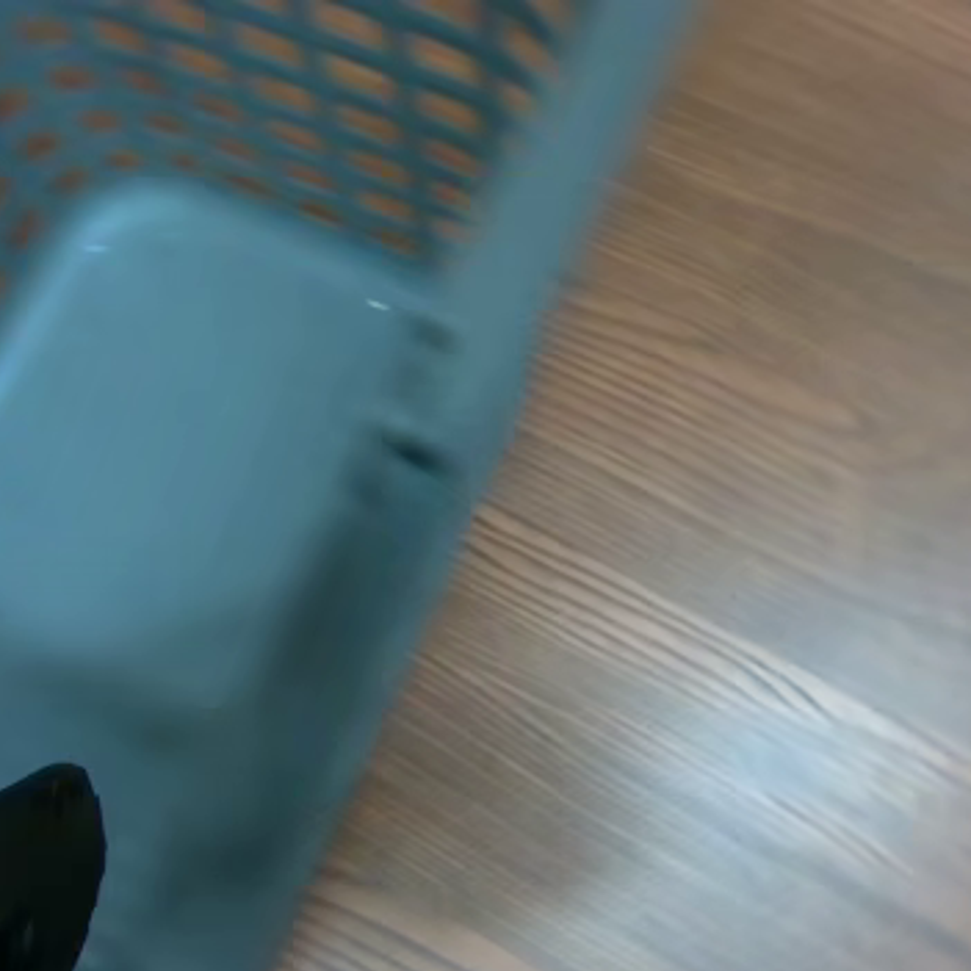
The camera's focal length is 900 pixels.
Suppose you drive the end effector forward by 60 cm. Would you still come up short of the basket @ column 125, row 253? -> No
How far do the fingertips need to slide left or right to match up with the basket (cm)? -> Left by 20.5 cm
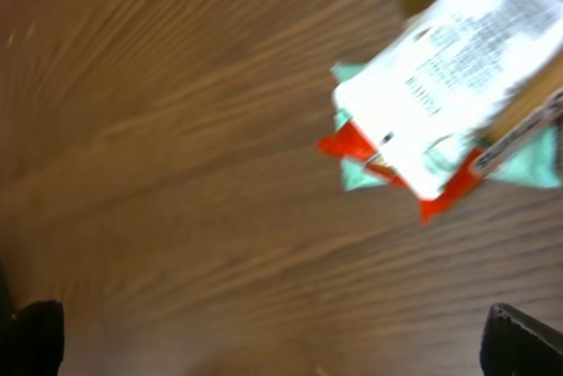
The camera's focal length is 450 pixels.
Suppose you drive the end effector forward by 22 cm. Would you still come up short of the teal packet? -> No
How far do the fingertips need to slide left or right to match up with the teal packet (cm)? -> Right by 14.2 cm
